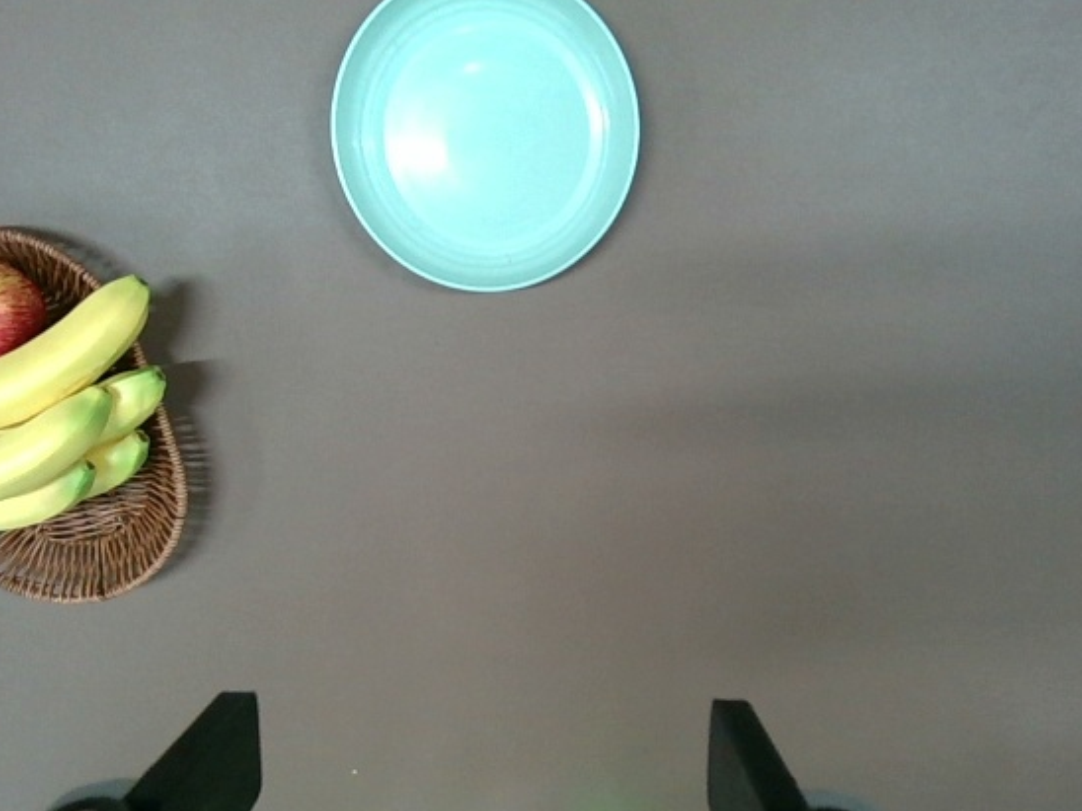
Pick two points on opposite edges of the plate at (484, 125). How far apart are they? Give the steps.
Real size ≈ 19.9 cm
Edge pixels: (332, 132), (638, 132)
Apparent size = 638 − 332 = 306 px
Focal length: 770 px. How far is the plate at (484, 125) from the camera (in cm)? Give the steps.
Depth = focal length × real size / apparent size = 770 × 19.9 / 306 = 50.1 cm
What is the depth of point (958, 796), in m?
0.69
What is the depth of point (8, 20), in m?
0.49
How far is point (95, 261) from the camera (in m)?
0.54
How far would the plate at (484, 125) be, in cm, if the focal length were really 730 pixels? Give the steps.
Depth = focal length × real size / apparent size = 730 × 19.9 / 306 = 47.5 cm
